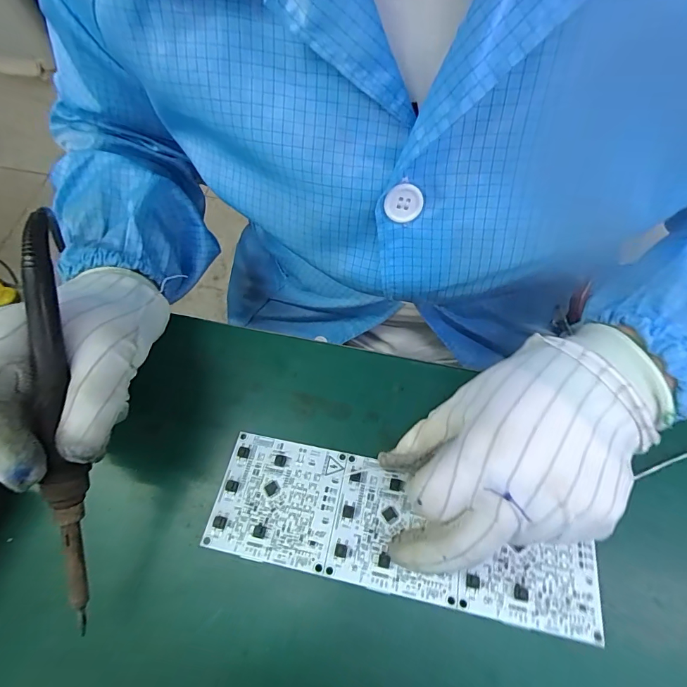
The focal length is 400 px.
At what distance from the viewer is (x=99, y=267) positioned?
25.4 cm

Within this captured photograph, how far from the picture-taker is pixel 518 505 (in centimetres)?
17.1

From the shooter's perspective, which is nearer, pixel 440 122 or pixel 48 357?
pixel 440 122

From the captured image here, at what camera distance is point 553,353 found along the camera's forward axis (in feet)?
0.660

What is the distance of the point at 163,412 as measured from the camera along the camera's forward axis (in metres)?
0.271

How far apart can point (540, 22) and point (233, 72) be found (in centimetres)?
13.4

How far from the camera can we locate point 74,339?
199 mm

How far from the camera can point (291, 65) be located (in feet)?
0.620

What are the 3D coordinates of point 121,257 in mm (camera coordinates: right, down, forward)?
(-145, -56, 259)

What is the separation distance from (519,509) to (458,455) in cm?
3.3

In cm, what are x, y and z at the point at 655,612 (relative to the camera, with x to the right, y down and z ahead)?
(16.0, 13.7, 20.3)

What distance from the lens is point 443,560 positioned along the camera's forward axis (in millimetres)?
182

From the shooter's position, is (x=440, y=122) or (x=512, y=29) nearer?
(x=512, y=29)

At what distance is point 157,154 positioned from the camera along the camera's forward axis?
0.320 m

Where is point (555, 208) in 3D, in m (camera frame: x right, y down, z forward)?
(0.101, -0.064, 0.188)

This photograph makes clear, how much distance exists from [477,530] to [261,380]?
16.0 centimetres

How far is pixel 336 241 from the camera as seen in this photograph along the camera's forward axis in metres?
0.235

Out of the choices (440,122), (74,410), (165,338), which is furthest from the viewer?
(165,338)

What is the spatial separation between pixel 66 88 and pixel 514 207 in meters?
0.327

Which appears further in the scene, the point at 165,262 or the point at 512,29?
the point at 165,262

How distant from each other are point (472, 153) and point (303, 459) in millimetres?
192

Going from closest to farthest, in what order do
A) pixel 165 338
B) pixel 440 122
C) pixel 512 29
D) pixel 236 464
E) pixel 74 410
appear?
pixel 512 29 → pixel 440 122 → pixel 74 410 → pixel 236 464 → pixel 165 338

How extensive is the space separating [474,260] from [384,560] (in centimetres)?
16.9
